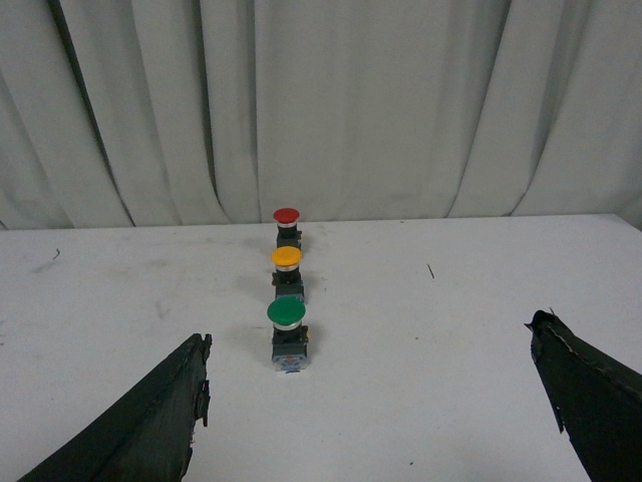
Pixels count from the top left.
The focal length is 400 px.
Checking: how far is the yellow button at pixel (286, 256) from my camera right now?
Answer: 48.6 cm
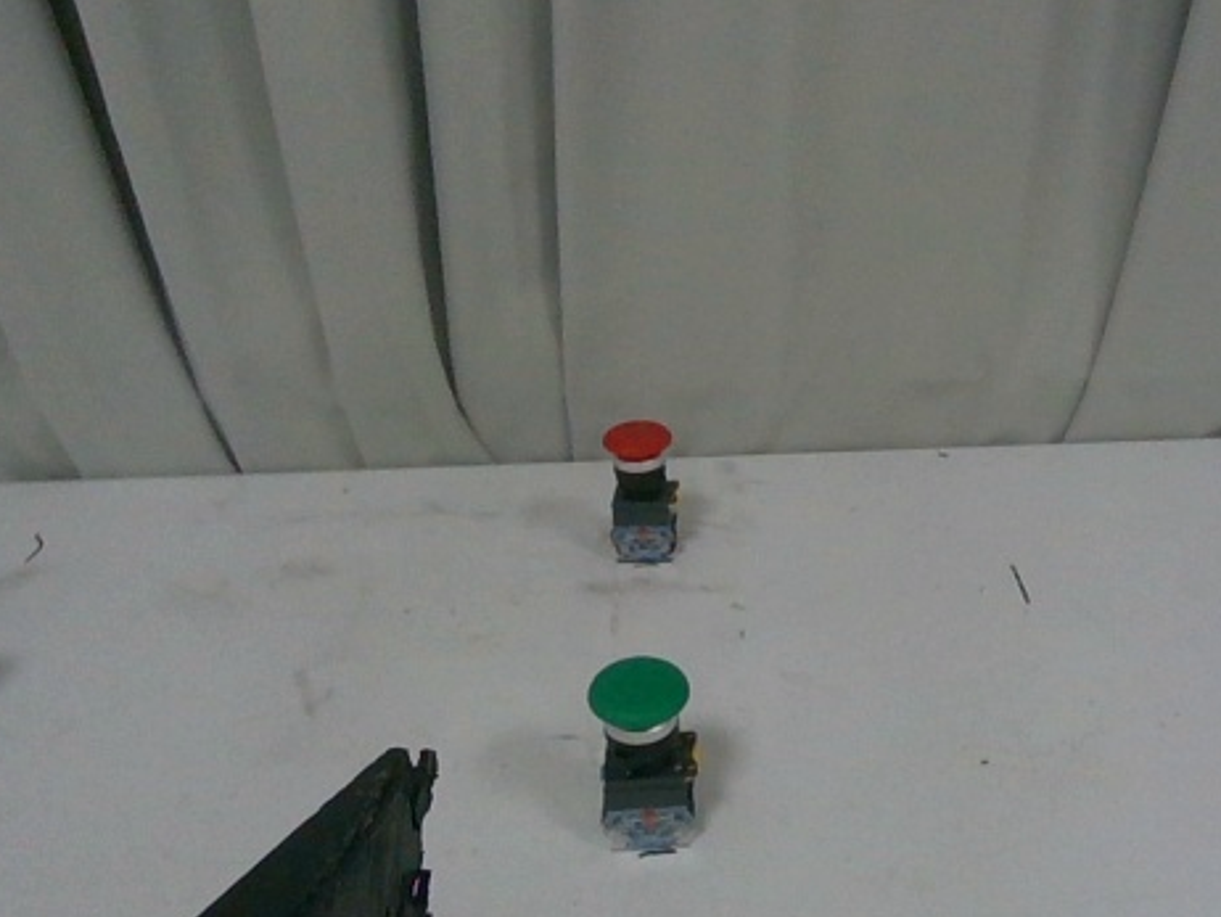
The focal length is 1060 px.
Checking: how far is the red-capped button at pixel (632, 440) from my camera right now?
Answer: 58.2 cm
